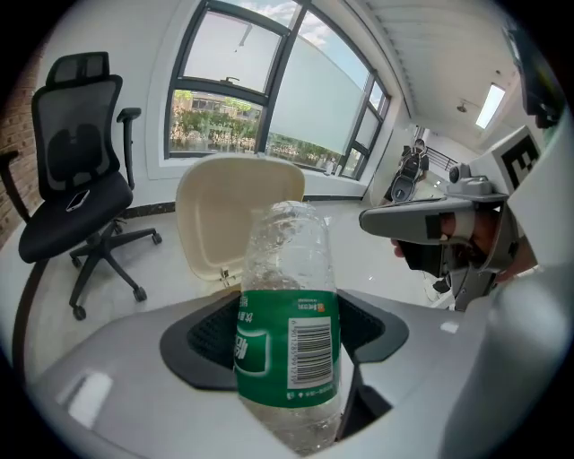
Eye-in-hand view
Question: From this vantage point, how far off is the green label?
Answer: 0.2 feet

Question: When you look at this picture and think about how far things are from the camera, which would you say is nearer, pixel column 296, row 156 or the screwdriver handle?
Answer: This photo doesn't show any screwdriver handle.

